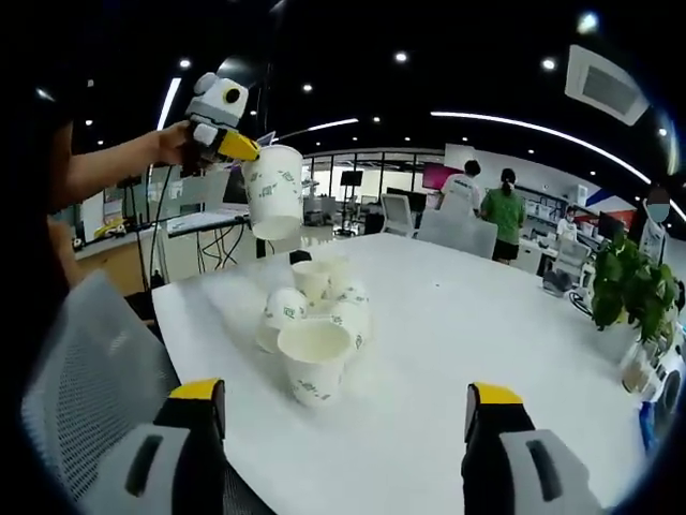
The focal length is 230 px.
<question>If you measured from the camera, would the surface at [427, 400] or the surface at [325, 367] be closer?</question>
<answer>the surface at [325, 367]</answer>
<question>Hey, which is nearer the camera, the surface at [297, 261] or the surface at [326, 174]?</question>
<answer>the surface at [297, 261]</answer>
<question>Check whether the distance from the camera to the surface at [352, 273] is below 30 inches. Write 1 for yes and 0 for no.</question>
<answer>1</answer>
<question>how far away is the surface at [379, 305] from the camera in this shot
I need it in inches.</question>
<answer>18.4 inches</answer>
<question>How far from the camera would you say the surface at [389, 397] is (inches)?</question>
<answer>9.4 inches</answer>
